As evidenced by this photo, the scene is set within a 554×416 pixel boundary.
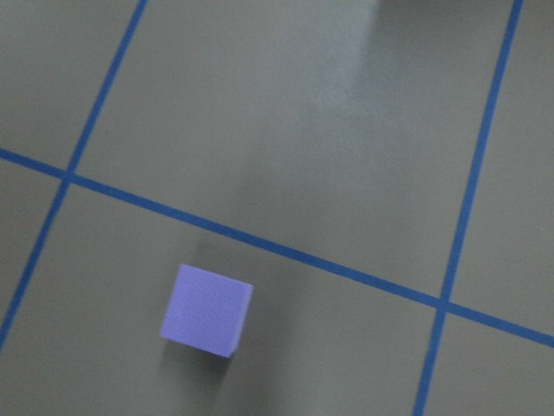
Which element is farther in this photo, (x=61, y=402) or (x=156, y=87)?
(x=156, y=87)

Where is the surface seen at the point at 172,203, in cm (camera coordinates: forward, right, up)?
(41.6, -10.9, 0.3)

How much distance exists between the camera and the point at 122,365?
0.39m

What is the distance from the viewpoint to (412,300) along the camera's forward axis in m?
0.40

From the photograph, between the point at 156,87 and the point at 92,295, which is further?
the point at 156,87

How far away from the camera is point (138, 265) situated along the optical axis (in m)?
0.40

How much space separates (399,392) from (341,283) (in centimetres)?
11.4

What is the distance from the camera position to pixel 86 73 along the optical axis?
0.44 m

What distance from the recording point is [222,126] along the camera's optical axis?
0.43m

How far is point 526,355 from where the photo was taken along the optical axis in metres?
0.39

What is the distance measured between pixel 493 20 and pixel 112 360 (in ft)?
1.80

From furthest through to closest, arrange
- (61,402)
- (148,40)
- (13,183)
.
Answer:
(148,40)
(13,183)
(61,402)

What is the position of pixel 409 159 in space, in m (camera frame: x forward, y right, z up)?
(0.422, 0.140, 0.049)

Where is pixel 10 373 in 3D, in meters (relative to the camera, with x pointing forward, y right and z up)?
(0.386, -0.259, -0.162)

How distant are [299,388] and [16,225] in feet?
1.09

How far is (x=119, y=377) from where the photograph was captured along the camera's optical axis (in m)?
0.39

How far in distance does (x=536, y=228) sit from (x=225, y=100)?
35.1cm

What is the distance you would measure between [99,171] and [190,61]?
15.5 centimetres

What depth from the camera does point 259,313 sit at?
0.40 metres

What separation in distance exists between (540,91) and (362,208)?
23.9 centimetres

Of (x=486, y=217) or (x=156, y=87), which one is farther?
(x=156, y=87)

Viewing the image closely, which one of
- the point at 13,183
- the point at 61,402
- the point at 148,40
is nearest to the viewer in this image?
the point at 61,402

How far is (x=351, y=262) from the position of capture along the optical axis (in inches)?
15.88
